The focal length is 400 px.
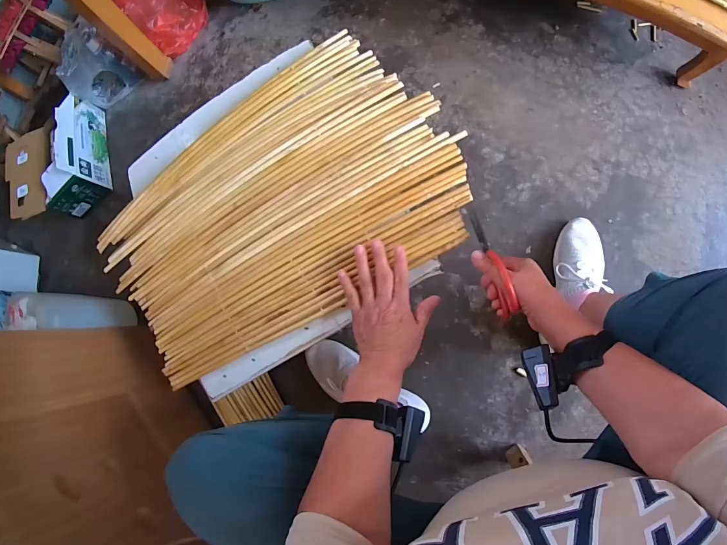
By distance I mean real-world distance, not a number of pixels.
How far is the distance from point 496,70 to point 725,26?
523 mm

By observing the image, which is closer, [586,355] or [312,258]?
[586,355]

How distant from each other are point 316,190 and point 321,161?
41mm

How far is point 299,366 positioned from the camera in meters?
0.753

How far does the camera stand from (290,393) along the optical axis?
76.1 centimetres

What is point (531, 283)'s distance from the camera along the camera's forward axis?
0.415 m

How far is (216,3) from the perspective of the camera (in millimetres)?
881

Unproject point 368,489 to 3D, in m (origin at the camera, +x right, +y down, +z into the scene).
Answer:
(-0.006, 0.210, 0.348)

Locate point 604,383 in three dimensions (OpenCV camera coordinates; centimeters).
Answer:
(22.8, 11.6, 32.7)

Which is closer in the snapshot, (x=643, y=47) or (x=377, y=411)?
(x=377, y=411)

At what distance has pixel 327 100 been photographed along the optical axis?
0.543m

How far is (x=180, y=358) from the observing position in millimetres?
565

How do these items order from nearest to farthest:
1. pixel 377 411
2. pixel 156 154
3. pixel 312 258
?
pixel 377 411
pixel 312 258
pixel 156 154

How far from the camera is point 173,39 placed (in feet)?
2.755

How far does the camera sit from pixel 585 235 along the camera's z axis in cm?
65.1

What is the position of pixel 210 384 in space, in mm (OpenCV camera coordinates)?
(-241, 171, 567)

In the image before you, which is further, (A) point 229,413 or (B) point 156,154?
(A) point 229,413

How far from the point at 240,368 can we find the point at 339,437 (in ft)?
0.748

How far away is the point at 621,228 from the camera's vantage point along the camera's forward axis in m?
0.676

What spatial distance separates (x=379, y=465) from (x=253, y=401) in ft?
1.446

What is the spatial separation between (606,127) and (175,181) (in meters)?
0.840

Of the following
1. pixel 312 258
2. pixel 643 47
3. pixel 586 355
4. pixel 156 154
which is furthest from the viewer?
pixel 643 47

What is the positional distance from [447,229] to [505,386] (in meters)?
0.371
